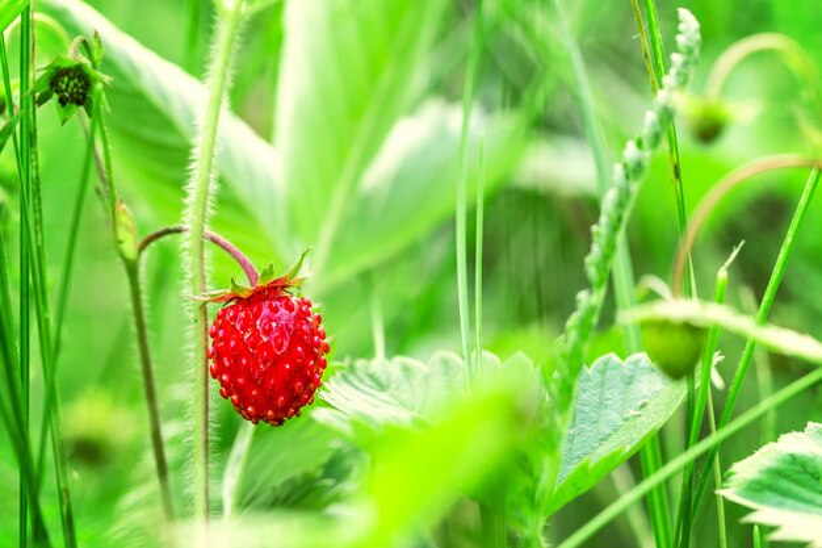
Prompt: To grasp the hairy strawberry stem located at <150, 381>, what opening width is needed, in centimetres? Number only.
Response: 0.1

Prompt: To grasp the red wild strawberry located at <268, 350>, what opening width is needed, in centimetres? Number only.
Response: 1.2

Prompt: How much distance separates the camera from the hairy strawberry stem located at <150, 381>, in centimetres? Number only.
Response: 18.7

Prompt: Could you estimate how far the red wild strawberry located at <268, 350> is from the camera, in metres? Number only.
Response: 0.173

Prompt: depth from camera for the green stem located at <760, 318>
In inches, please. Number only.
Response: 6.5

